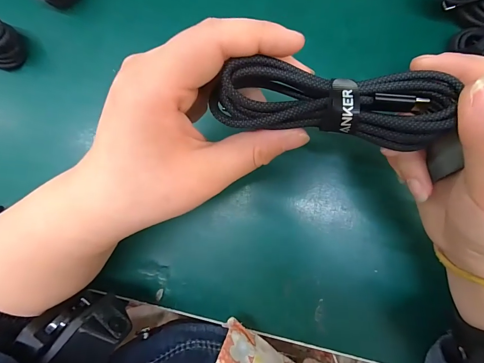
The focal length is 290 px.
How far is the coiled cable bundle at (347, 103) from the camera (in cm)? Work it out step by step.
Edge pixels: (210, 92), (456, 114)
True size ≈ 11.3 cm
Size in the image = √((456 − 210)² + (114 − 92)²) = 247 px
Depth = focal length × true size / size in the image = 290 × 11.3 / 247 = 13.3 cm
